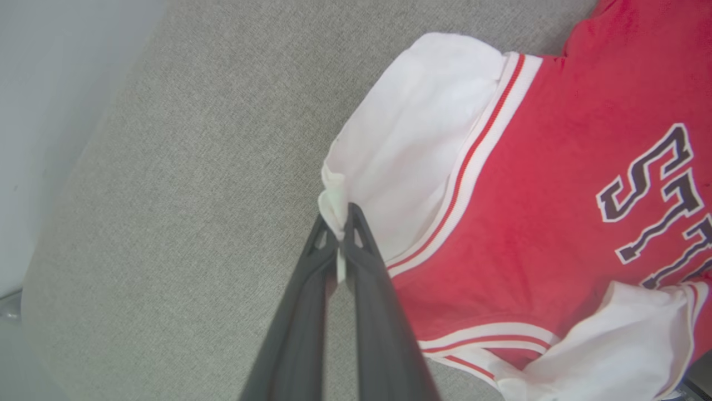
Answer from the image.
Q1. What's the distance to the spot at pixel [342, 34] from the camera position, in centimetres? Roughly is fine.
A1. 18 centimetres

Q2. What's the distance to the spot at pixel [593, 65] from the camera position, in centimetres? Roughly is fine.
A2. 16 centimetres

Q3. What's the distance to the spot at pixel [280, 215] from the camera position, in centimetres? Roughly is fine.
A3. 20 centimetres

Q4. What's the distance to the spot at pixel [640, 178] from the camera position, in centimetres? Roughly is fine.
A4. 16 centimetres

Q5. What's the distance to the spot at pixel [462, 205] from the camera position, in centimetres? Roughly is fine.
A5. 17 centimetres

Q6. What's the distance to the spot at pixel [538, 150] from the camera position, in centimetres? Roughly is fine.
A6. 17 centimetres

